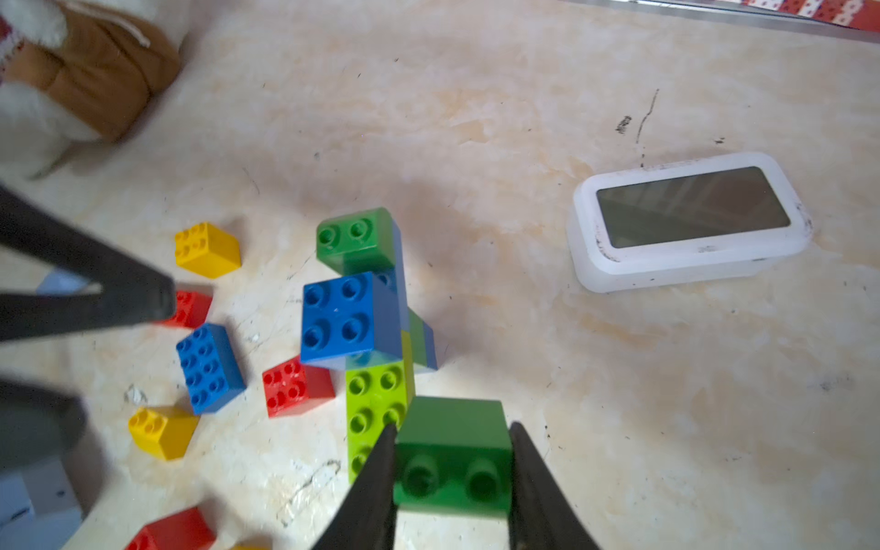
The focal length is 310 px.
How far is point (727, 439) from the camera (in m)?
0.201
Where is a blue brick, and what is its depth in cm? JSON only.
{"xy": [215, 382], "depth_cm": 24.9}
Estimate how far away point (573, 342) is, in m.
0.235
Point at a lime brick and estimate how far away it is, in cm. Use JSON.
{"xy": [380, 388], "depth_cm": 14.9}
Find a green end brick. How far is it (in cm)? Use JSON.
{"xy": [453, 449], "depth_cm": 8.2}
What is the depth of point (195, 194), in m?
0.350
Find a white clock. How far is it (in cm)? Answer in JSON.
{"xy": [710, 218], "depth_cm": 20.2}
